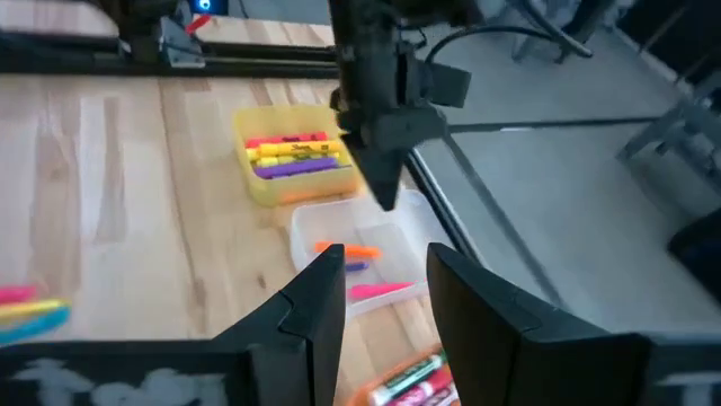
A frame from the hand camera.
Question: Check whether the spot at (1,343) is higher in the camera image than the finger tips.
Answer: No

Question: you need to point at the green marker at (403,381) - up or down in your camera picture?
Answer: Down

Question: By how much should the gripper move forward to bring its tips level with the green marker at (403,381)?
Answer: About 0.200 m

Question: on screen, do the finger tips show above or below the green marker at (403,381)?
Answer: Above

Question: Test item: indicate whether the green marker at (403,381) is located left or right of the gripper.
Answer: Right

